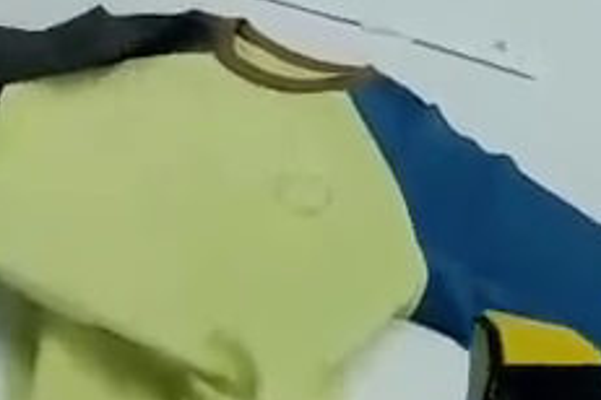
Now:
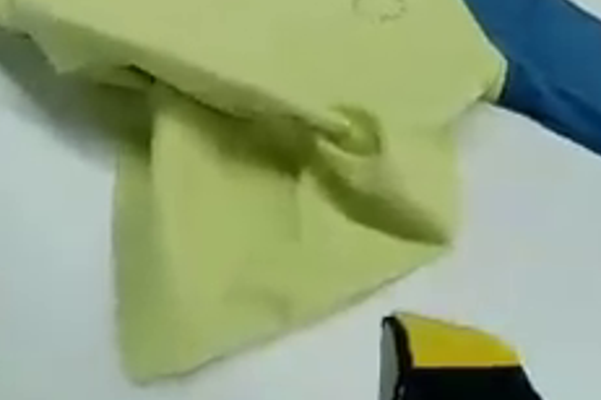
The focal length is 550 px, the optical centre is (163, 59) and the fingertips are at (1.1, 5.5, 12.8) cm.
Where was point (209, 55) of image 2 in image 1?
[99, 280]
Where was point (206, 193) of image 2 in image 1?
out of view
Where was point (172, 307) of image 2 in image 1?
out of view
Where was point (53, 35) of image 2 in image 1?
out of view
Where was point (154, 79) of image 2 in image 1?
[41, 306]
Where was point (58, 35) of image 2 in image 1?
out of view
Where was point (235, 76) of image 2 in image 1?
[116, 313]
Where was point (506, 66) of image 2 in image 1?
[426, 276]
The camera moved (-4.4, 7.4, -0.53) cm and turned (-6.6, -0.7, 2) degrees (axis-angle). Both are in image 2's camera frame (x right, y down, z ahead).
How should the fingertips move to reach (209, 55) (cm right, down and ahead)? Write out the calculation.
Same point in image 1: (99, 280)
Lens distortion: too large to triangulate
Depth by eye ≈ 23.5 cm
Right of the camera = (x - centre x) × depth / focal length = (209 - 163) × 23.5 / 550 = 2.0 cm
Down from the camera = (y - centre y) × depth / focal length = (55 - 59) × 23.5 / 550 = -0.2 cm
From the fingertips = (right, down, depth) - fingertips = (2.0, -0.2, 23.5) - (1.1, 5.5, 12.8) = (0.9, -5.7, 10.7) cm
Is that point where the fingertips would close? no
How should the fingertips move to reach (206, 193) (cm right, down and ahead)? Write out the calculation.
Same point in image 1: out of view, so can't triangulate
Depth by eye ≈ 21.3 cm
Right of the camera = (x - centre x) × depth / focal length = (206 - 163) × 21.3 / 550 = 1.7 cm
Down from the camera = (y - centre y) × depth / focal length = (193 - 59) × 21.3 / 550 = 5.2 cm
From the fingertips = (right, down, depth) - fingertips = (1.7, 5.2, 21.3) - (1.1, 5.5, 12.8) = (0.6, -0.3, 8.5) cm
Is that point where the fingertips would close? no
